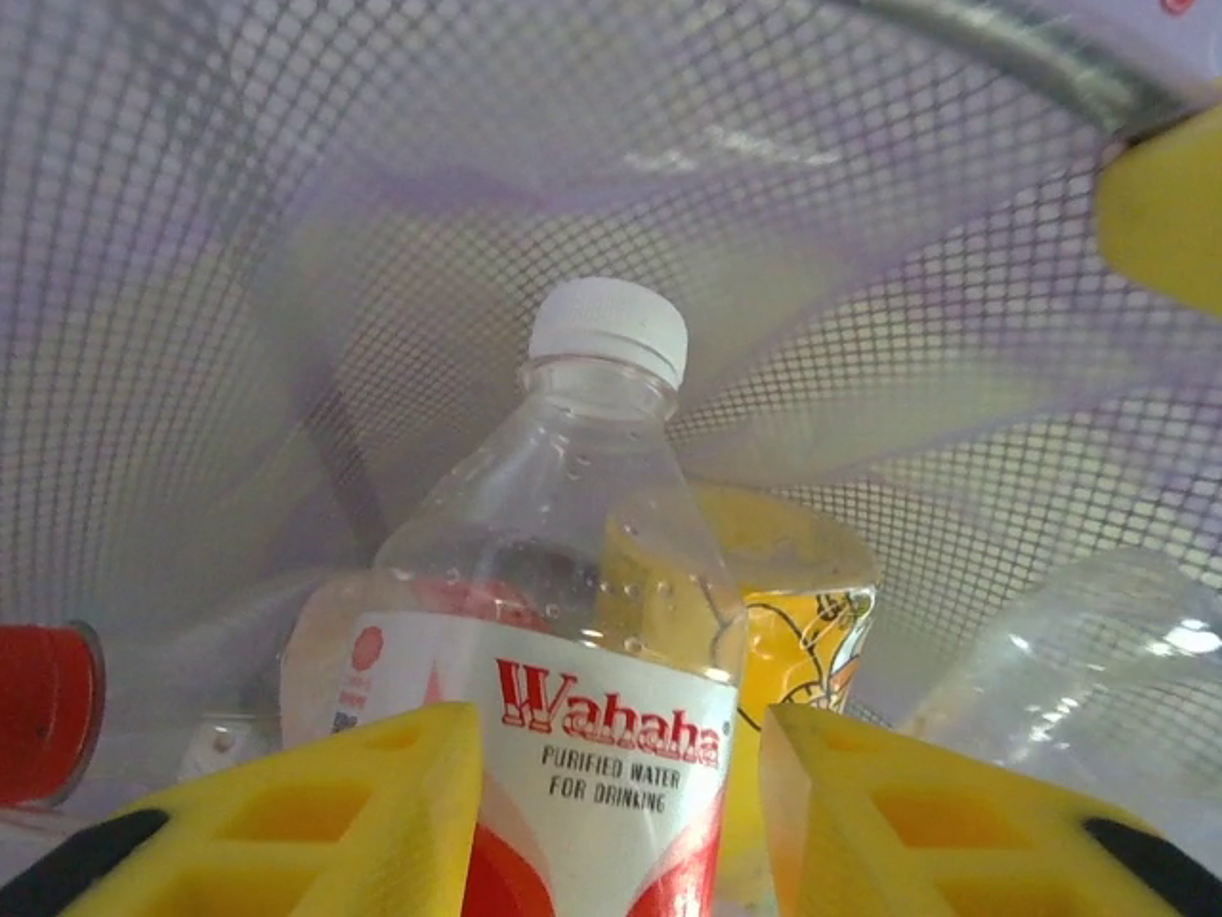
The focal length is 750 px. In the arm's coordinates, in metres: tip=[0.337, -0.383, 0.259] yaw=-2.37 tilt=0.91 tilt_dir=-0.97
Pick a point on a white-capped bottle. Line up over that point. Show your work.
White-capped bottle: pixel (608, 554)
Going straight down, the gripper lands at: (600, 699)
Gap right in the picture ≈ 0.002 m
Gap up in the picture ≈ 0.023 m
Picture right, in the arm's axes = (cos(yaw), sin(yaw)) = (cos(-2.37), sin(-2.37)) = (-0.717, -0.697)
Picture up, in the arm's axes = (-sin(yaw), cos(yaw)) = (0.697, -0.717)
Move = gap right * picture right + gap up * picture up = 0.002 * (-0.717, -0.697) + 0.023 * (0.697, -0.717) = (0.015, -0.018) m
New position = tip + move = (0.337, -0.383) + (0.015, -0.018) = (0.352, -0.401) m
Distance to move = sqrt(0.015^2 + (-0.018)^2) = 0.023 m
Lined up before moving (within 0.02 m)? 0.023 >= 0.02, so no
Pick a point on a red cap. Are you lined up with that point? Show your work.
Red cap: pixel (39, 705)
Going straight down, the gripper lands at: (600, 699)
Gap right in the picture ≈ -0.088 m
Gap up in the picture ≈ -0.001 m
Picture right, in the arm's axes = (cos(yaw), sin(yaw)) = (cos(-2.37), sin(-2.37)) = (-0.717, -0.697)
Picture up, in the arm's axes = (-sin(yaw), cos(yaw)) = (0.697, -0.717)
Move = gap right * picture right + gap up * picture up = -0.088 * (-0.717, -0.697) + (-0.001) * (0.697, -0.717) = (0.062, 0.062) m
New position = tip + move = (0.337, -0.383) + (0.062, 0.062) = (0.399, -0.321) m
Distance to move = sqrt(0.062^2 + 0.062^2) = 0.088 m
Lined up (within 0.02 m)? 0.088 >= 0.02, so no
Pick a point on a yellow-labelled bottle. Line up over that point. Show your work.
Yellow-labelled bottle: pixel (812, 610)
Going straight down, the gripper lands at: (600, 699)
Gap right in the picture ≈ 0.054 m
Gap up in the picture ≈ 0.023 m
Picture right, in the arm's axes = (cos(yaw), sin(yaw)) = (cos(-2.37), sin(-2.37)) = (-0.717, -0.697)
Picture up, in the arm's axes = (-sin(yaw), cos(yaw)) = (0.697, -0.717)
Move = gap right * picture right + gap up * picture up = 0.054 * (-0.717, -0.697) + 0.023 * (0.697, -0.717) = (-0.023, -0.054) m
New position = tip + move = (0.337, -0.383) + (-0.023, -0.054) = (0.314, -0.437) m
Distance to move = sqrt((-0.023)^2 + (-0.054)^2) = 0.059 m
Lined up before moving (within 0.02 m)? 0.059 >= 0.02, so no
